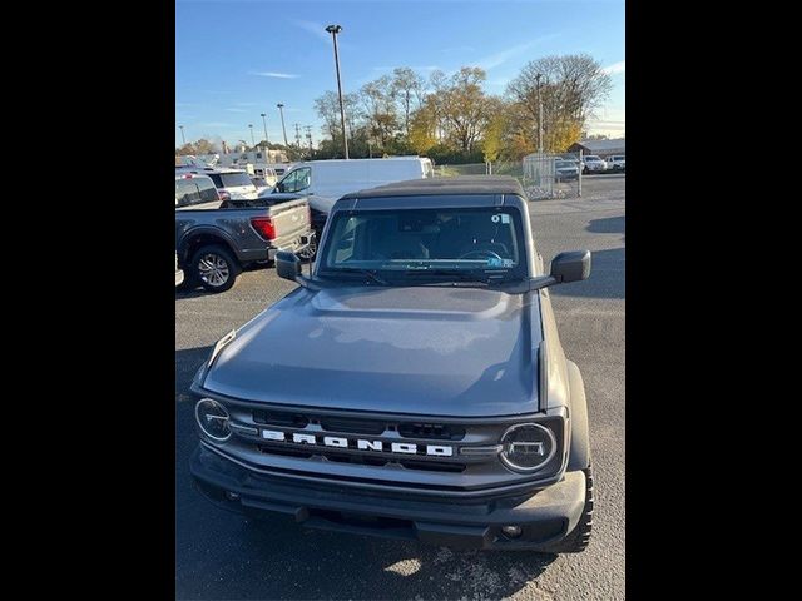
Looking at this picture, how long is the front grille seen at x=375, y=446? Roughly is fine. Reply in plain English.
Around 1.6 meters, longest side.

Need to know how long the front bumper seen at x=394, y=512 is before moving on. Roughly is fine. Reply in plain English.
I make the front bumper seen at x=394, y=512 about 1.8 meters.

will need to grip the gray ford bronco seen at x=409, y=380, how wide is it
Roughly is fine. Reply in plain English.
The gray ford bronco seen at x=409, y=380: about 1.9 meters.

